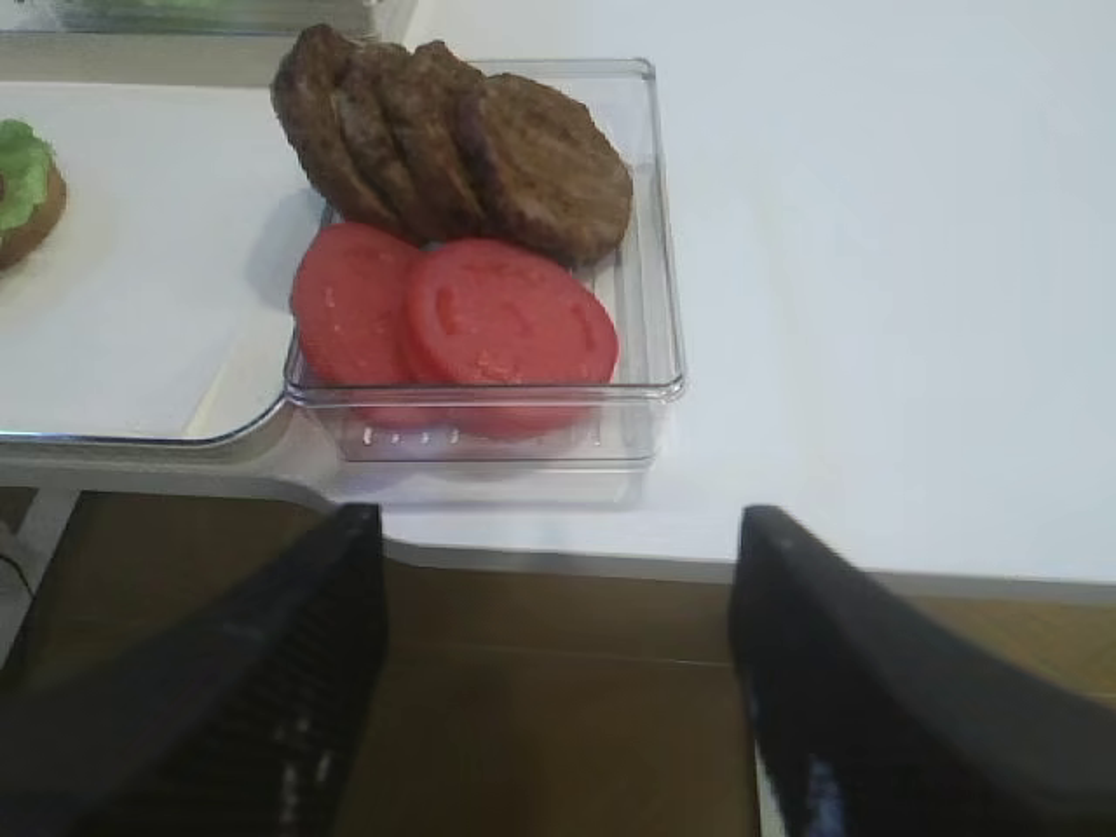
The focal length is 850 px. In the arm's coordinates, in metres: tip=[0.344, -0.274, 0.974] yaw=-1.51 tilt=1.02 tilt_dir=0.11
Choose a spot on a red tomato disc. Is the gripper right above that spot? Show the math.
Red tomato disc: at (351, 279)
Spot straight below the gripper: (598, 802)
Gap right in the picture ≈ -0.083 m
Gap up in the picture ≈ 0.162 m
Picture right, in the arm's axes = (cos(yaw), sin(yaw)) = (cos(-1.51), sin(-1.51)) = (0.061, -0.998)
Picture up, in the arm's axes = (-sin(yaw), cos(yaw)) = (0.998, 0.061)
Move = gap right × picture right + gap up × picture up = -0.083 × (0.061, -0.998) + 0.162 × (0.998, 0.061) = (0.157, 0.093) m
Target = tip + move = (0.344, -0.274) + (0.157, 0.093) = (0.501, -0.181) m
Length of the move = √(0.157² + 0.093²) = 0.182 m
Lined up (within 0.02 m)? 0.182 ≥ 0.02, so no
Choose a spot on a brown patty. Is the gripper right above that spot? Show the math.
Brown patty: at (551, 178)
Spot straight below the gripper: (598, 802)
Gap right in the picture ≈ -0.013 m
Gap up in the picture ≈ 0.233 m
Picture right, in the arm's axes = (cos(yaw), sin(yaw)) = (cos(-1.51), sin(-1.51)) = (0.061, -0.998)
Picture up, in the arm's axes = (-sin(yaw), cos(yaw)) = (0.998, 0.061)
Move = gap right × picture right + gap up × picture up = -0.013 × (0.061, -0.998) + 0.233 × (0.998, 0.061) = (0.232, 0.027) m
Target = tip + move = (0.344, -0.274) + (0.232, 0.027) = (0.576, -0.247) m
Length of the move = √(0.232² + 0.027²) = 0.234 m
Lined up (within 0.02 m)? 0.234 ≥ 0.02, so no
